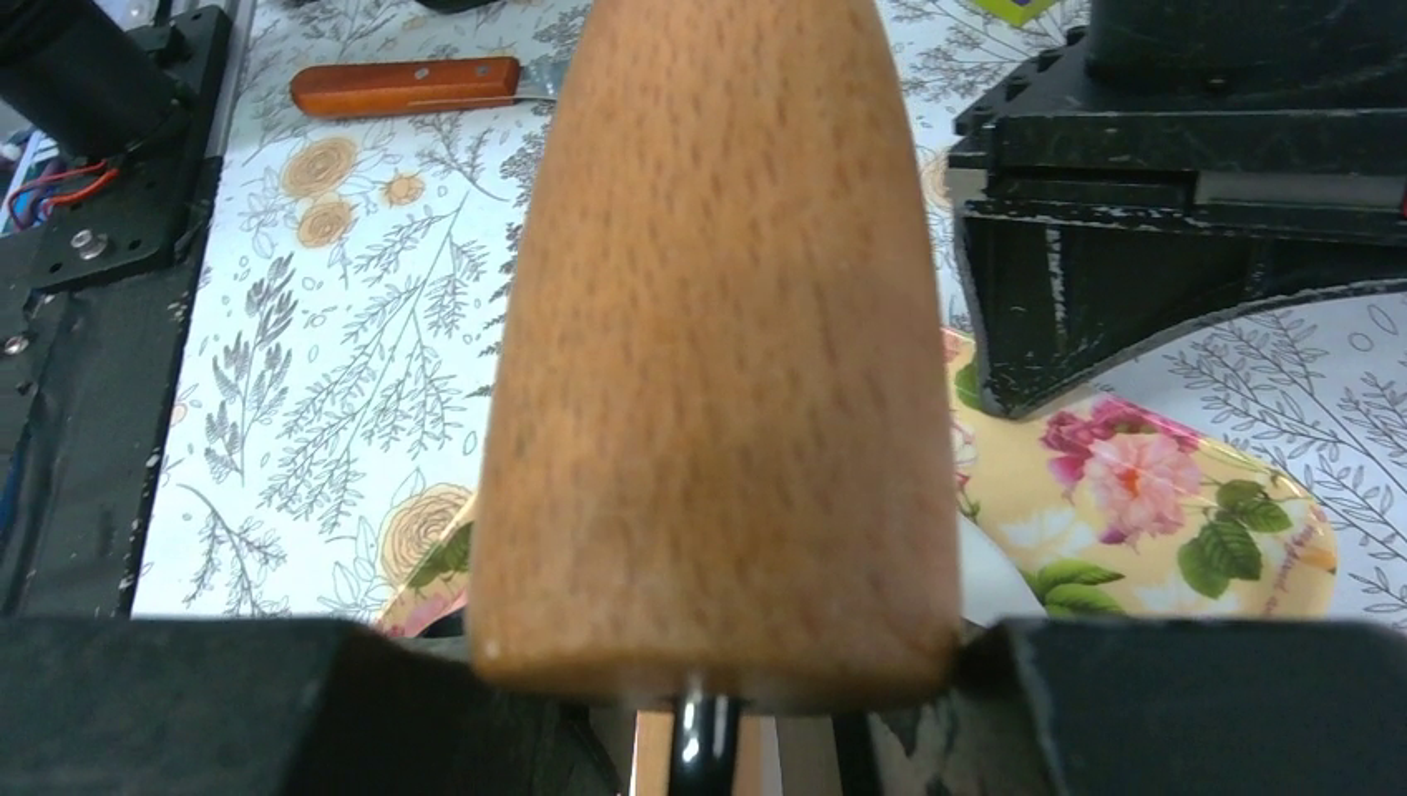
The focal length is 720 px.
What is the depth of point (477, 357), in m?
0.28
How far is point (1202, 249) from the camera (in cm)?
15.4
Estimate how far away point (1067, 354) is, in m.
0.19
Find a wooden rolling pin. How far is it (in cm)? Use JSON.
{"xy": [715, 538], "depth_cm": 4.7}
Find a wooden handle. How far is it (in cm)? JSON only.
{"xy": [417, 87], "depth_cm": 33.9}
